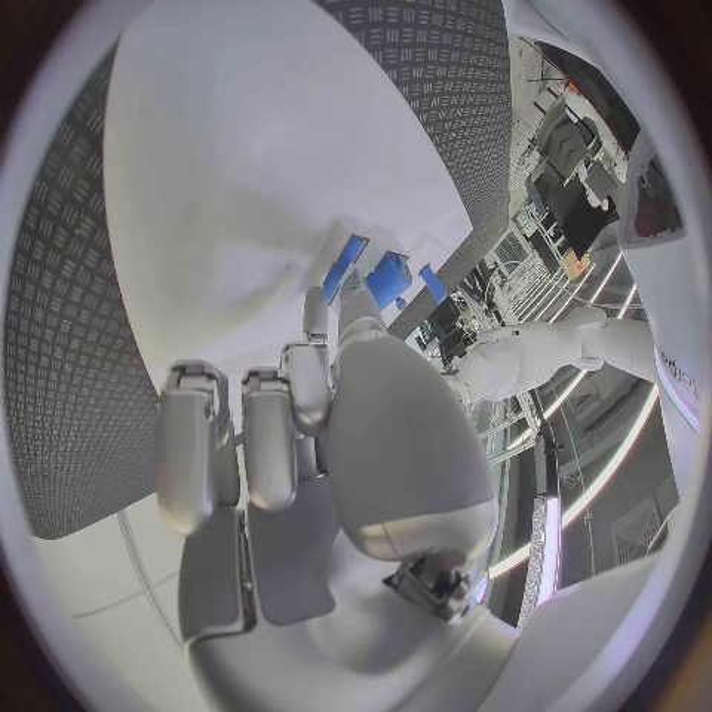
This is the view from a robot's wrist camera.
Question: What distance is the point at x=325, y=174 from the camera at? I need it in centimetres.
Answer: Approximately 8.1 centimeters

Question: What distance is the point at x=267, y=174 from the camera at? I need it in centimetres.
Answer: Approximately 6.5 centimeters

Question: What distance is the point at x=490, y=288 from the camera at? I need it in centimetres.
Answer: Approximately 62.5 centimeters

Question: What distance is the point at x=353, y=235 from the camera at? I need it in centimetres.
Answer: Approximately 10.8 centimeters

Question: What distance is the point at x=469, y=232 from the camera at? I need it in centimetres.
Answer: Approximately 27.2 centimeters

